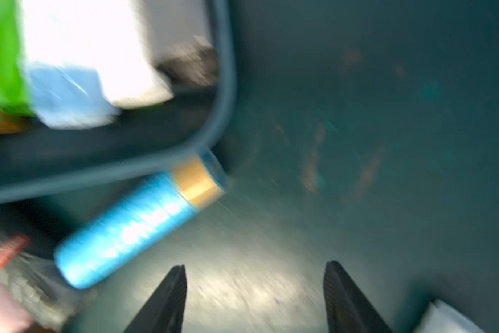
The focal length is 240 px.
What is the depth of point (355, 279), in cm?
21.3
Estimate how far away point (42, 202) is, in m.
0.251
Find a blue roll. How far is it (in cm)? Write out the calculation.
Location: (171, 196)
Endpoints: (61, 273), (218, 163)
Size in pixels = sqrt((218 - 61)^2 + (273 - 163)^2) = 192 px
Real size: about 15.6 cm
Distance = focal length * real size / size in pixels = 240 * 15.6 / 192 = 19.5 cm
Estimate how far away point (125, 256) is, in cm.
20.6
